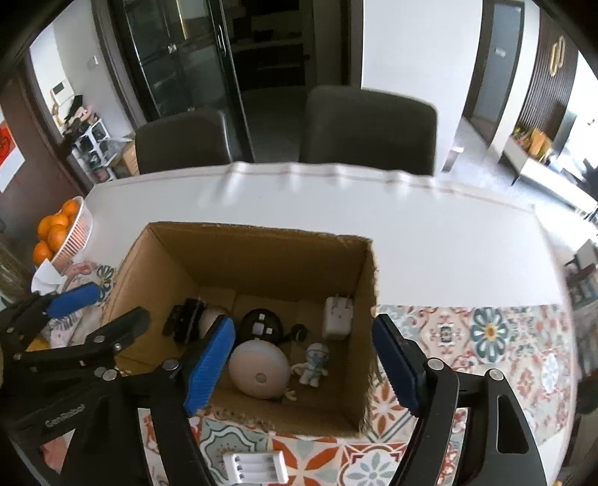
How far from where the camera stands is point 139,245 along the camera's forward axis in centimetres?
20.0

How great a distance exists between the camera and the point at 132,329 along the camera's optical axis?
107mm

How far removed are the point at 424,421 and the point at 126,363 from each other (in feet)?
0.763

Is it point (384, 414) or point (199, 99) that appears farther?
point (199, 99)

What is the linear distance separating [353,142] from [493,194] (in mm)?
398

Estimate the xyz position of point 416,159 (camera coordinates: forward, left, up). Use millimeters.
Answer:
(543, -316, 271)

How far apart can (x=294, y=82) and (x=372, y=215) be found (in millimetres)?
3016

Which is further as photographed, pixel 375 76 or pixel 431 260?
pixel 375 76

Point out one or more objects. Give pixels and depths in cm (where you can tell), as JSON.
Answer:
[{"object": "beige dome", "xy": [259, 369], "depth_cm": 22.0}, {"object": "small white figurine", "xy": [313, 365], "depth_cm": 23.7}, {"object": "white charger", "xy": [338, 316], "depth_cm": 24.4}, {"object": "open cardboard box", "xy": [370, 300], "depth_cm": 16.0}, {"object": "white battery holder", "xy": [256, 466]}, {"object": "patterned cloth", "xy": [485, 336], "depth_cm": 25.7}]

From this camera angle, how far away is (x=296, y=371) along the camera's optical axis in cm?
23.7

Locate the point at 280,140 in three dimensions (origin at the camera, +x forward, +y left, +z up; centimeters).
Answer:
(178.4, 18.3, 99.6)

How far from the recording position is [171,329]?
252 mm

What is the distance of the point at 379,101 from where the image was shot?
0.481m

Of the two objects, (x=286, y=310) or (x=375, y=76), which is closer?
(x=286, y=310)

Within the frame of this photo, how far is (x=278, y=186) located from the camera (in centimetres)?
43.9

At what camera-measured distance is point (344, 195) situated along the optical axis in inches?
16.36

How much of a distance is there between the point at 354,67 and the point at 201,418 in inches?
53.01

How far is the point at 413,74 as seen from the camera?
78.3 centimetres
